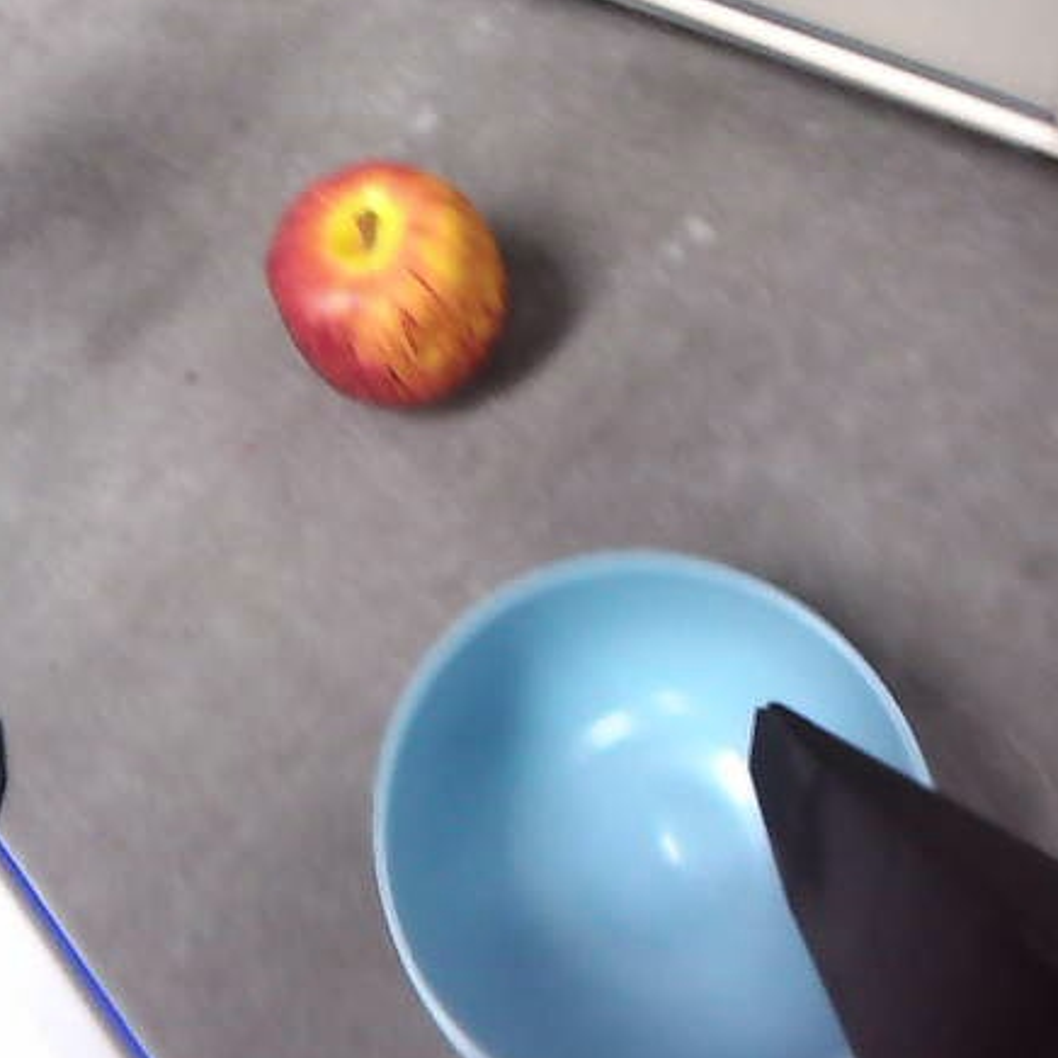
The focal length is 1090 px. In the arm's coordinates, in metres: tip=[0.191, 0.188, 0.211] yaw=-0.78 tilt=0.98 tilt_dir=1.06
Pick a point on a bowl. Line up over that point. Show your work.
Bowl: pixel (583, 896)
Spot straight below the gripper: (646, 977)
Gap right in the picture ≈ -0.014 m
Gap up in the picture ≈ 0.020 m
Picture right, in the arm's axes = (cos(yaw), sin(yaw)) = (cos(-0.78), sin(-0.78)) = (0.711, -0.703)
Picture up, in the arm's axes = (-sin(yaw), cos(yaw)) = (0.703, 0.711)
Move = gap right × picture right + gap up × picture up = -0.014 × (0.711, -0.703) + 0.020 × (0.703, 0.711) = (0.004, 0.024) m
Target = tip + move = (0.191, 0.188) + (0.004, 0.024) = (0.195, 0.212) m
Length of the move = √(0.004² + 0.024²) = 0.024 m
Already lined up (within 0.02 m)? 0.024 ≥ 0.02, so no
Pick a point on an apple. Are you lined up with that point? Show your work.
Apple: pixel (384, 258)
Spot straight below the gripper: (646, 977)
Gap right in the picture ≈ -0.044 m
Gap up in the picture ≈ 0.189 m
Picture right, in the arm's axes = (cos(yaw), sin(yaw)) = (cos(-0.78), sin(-0.78)) = (0.711, -0.703)
Picture up, in the arm's axes = (-sin(yaw), cos(yaw)) = (0.703, 0.711)
Move = gap right × picture right + gap up × picture up = -0.044 × (0.711, -0.703) + 0.189 × (0.703, 0.711) = (0.102, 0.165) m
Target = tip + move = (0.191, 0.188) + (0.102, 0.165) = (0.293, 0.353) m
Length of the move = √(0.102² + 0.165²) = 0.194 m
Lined up (within 0.02 m)? 0.194 ≥ 0.02, so no
